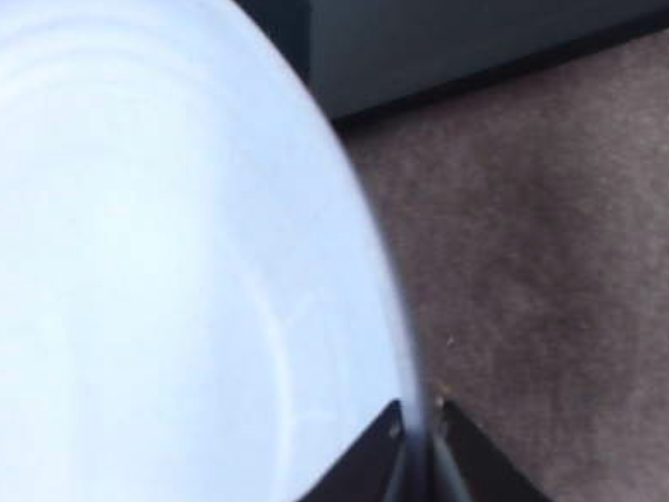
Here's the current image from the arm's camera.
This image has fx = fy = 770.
What's the camera depth reading for point (411, 208) (centimetres)?
=> 27.0
Tell me the distance between the camera and point (119, 167). Use centimetres.
=> 18.3
If you measured from the camera, would point (226, 248) or point (535, 336) be closer?
=> point (226, 248)
Estimate the true distance between point (411, 208) and point (387, 269). Use centimetres.
=> 14.5
